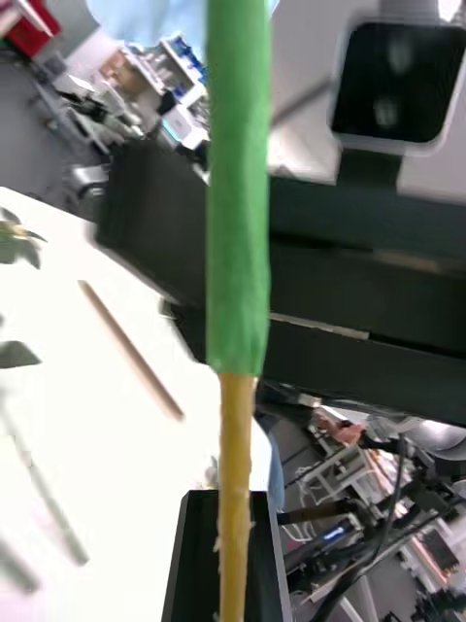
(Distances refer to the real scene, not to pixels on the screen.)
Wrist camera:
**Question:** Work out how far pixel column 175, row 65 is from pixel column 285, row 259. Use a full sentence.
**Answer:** The direct distance between pixel column 175, row 65 and pixel column 285, row 259 works out to 667.4 cm.

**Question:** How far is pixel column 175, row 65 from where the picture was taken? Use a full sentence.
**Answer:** As far as I can tell, pixel column 175, row 65 is 562.3 cm from the camera.

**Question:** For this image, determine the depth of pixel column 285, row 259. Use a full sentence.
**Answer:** The distance between the camera and pixel column 285, row 259 comes out to 10.0 cm.

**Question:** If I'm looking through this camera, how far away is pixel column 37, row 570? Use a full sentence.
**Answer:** Seen from the camera, pixel column 37, row 570 lies at a depth of 27.4 cm.

